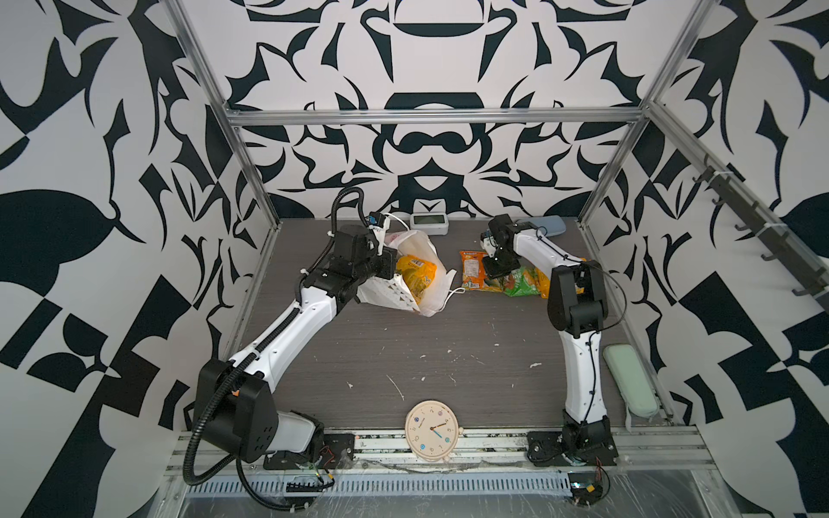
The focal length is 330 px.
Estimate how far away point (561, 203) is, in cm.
123.5
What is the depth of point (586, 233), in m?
1.26
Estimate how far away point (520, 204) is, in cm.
124.8
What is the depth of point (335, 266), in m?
0.63
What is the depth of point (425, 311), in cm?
89.3
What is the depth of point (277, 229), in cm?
124.3
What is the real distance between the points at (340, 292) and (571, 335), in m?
0.44
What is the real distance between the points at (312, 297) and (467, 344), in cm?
52.4
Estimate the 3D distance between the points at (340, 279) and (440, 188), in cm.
70.1
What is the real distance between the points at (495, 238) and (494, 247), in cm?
5.6
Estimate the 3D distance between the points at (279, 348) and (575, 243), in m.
1.07
